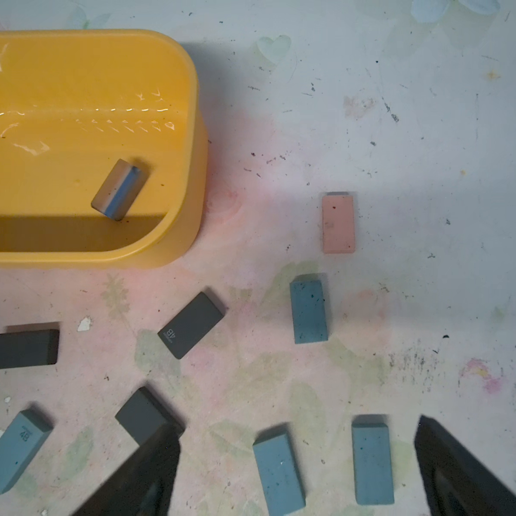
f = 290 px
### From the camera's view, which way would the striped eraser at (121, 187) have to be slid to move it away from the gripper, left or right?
left

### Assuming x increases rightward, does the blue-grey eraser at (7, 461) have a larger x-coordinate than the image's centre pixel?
no

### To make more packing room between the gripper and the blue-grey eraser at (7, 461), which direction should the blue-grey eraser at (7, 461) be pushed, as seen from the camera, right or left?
left

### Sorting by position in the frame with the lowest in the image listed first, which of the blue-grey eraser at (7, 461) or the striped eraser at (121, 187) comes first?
the blue-grey eraser

